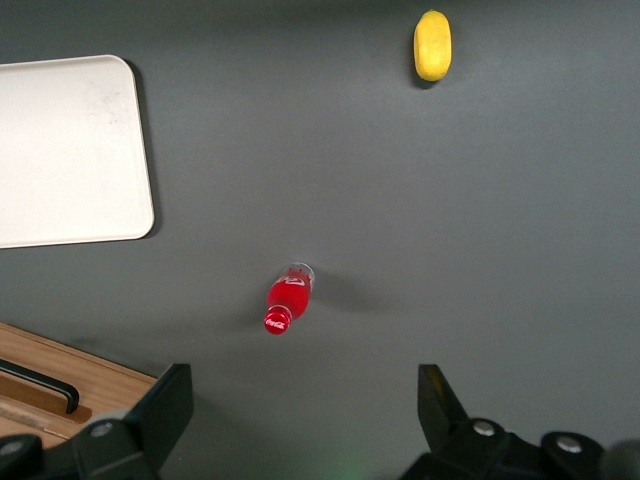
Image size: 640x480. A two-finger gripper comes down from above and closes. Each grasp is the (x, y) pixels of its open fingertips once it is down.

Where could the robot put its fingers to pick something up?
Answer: [[263, 299], [299, 325]]

